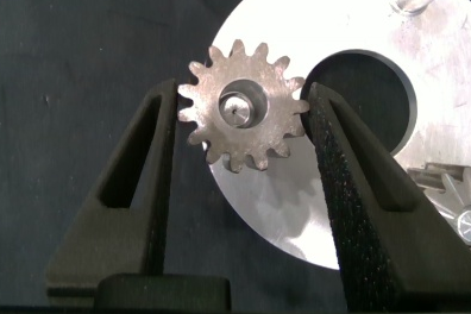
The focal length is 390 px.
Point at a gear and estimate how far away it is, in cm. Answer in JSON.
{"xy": [246, 110], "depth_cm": 12.2}
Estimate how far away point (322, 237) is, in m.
0.161
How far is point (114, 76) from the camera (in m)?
0.177
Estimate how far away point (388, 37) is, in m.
0.169
